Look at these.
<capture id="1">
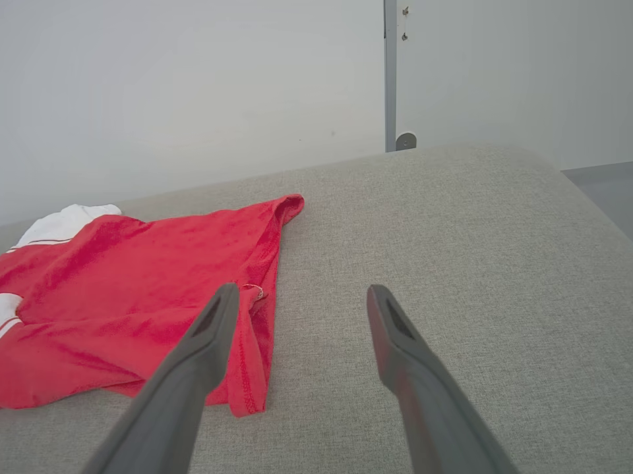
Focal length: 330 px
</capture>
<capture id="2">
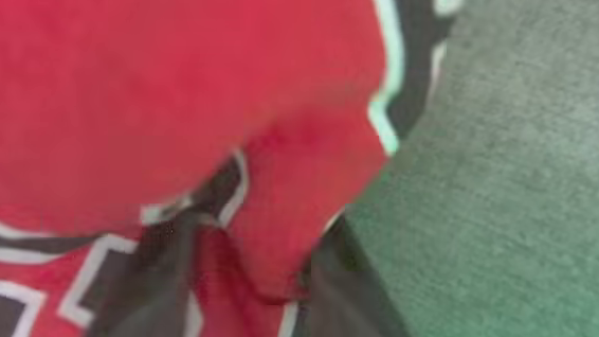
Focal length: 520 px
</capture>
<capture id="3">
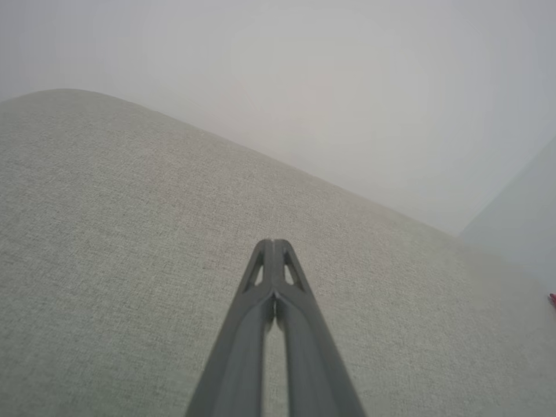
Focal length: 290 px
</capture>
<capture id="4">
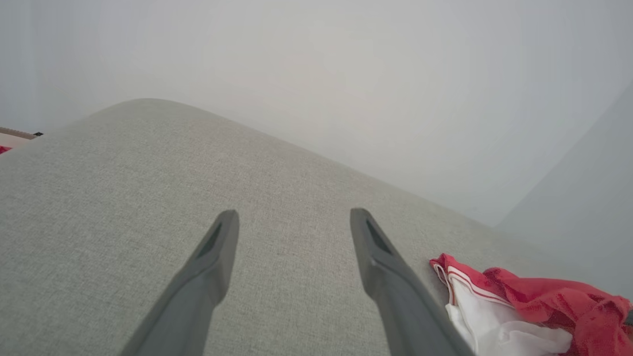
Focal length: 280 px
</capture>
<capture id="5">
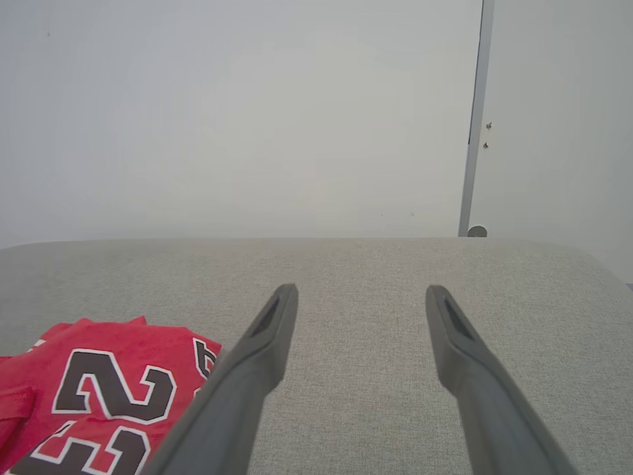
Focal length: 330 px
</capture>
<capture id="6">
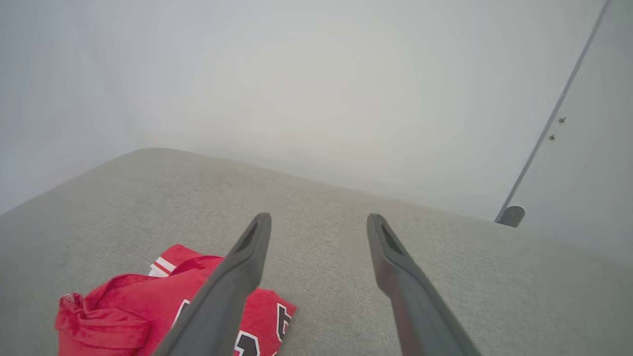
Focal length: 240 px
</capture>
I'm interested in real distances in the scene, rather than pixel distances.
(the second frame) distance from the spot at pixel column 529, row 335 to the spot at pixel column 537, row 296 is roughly 0.6 cm
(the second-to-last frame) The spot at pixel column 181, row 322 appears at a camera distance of 36.9 cm.
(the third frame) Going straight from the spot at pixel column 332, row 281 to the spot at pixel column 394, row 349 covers 7.3 cm.
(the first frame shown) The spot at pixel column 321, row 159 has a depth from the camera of 68.6 cm.
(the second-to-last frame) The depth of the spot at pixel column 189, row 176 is 73.5 cm.
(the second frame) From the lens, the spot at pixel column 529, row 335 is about 8.9 cm away.
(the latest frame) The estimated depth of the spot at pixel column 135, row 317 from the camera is 20.9 cm.
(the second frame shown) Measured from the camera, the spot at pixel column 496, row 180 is 8.8 cm away.
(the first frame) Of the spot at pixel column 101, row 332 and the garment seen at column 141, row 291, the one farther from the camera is the garment seen at column 141, row 291.
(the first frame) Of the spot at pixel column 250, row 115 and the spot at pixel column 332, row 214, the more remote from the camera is the spot at pixel column 250, row 115.
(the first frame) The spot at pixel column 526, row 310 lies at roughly 26.5 cm from the camera.
